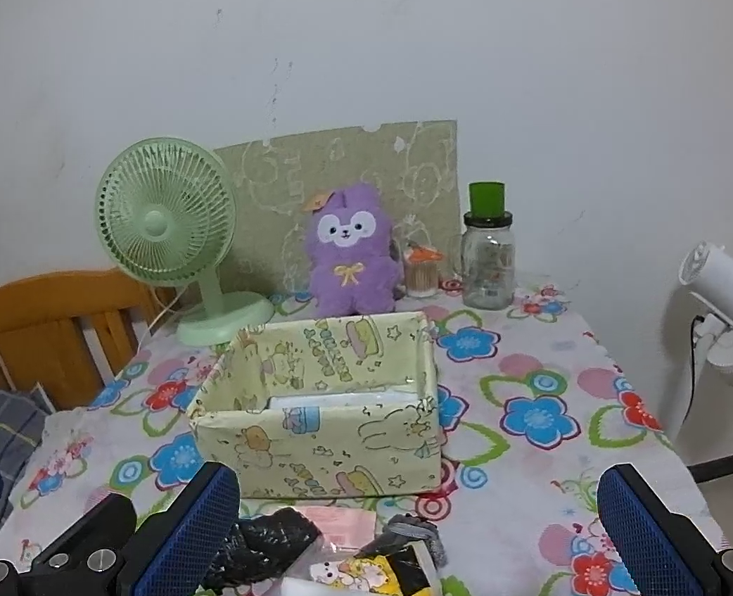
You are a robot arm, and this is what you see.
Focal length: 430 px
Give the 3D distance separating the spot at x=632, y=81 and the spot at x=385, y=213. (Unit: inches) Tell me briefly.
Close to 20.1 inches.
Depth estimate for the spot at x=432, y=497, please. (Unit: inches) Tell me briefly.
The depth is 12.8 inches.
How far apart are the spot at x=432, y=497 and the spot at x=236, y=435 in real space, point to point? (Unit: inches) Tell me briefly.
Estimated: 6.5 inches.
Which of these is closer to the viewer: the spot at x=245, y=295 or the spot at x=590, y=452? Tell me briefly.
The spot at x=590, y=452 is closer.
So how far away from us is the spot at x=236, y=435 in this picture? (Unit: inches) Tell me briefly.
12.1 inches, roughly.
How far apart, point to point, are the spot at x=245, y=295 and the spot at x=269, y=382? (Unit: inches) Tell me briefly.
They're about 13.0 inches apart.
